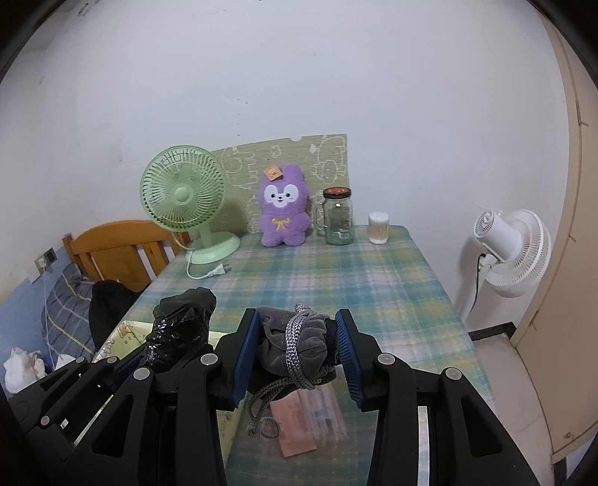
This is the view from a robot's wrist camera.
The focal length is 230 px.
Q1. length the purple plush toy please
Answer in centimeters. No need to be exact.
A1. 22 centimetres.

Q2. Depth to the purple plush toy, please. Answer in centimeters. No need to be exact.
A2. 59 centimetres.

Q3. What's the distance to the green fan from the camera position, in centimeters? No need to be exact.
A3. 46 centimetres.

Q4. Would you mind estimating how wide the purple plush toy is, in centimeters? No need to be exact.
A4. 12 centimetres.

